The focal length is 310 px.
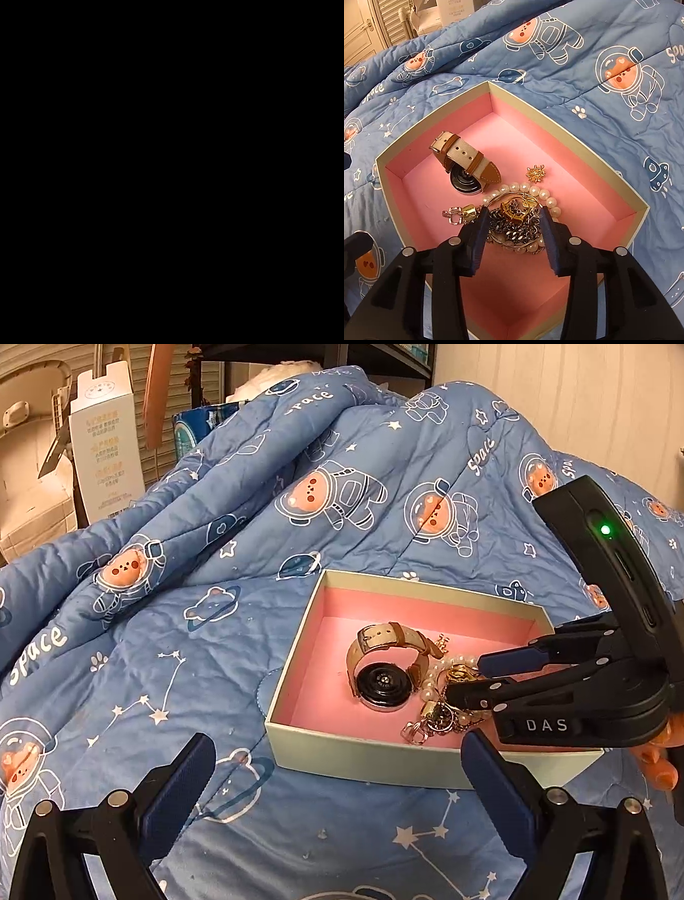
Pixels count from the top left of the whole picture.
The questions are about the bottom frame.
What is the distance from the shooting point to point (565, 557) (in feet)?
1.24

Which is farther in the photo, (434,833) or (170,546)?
(170,546)

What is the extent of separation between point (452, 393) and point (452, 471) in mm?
138

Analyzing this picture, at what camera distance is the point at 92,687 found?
0.18 meters

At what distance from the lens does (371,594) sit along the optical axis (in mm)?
259

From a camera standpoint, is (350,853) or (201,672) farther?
(201,672)

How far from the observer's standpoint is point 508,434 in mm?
327

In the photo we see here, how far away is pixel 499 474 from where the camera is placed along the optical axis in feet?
1.15

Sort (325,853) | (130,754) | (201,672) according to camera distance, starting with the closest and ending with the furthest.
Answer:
(325,853), (130,754), (201,672)

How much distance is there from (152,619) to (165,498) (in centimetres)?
15.2

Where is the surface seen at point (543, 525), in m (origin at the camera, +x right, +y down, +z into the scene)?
(0.295, -0.147, 0.369)

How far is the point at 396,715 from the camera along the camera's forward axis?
20.1 centimetres

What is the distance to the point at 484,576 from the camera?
13.82 inches

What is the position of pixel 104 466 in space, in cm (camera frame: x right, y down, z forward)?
(-38.1, -26.3, 34.3)

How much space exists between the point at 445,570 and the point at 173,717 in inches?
12.24

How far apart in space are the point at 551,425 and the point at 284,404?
1.15 metres

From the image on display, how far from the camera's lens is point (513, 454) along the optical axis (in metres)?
0.34
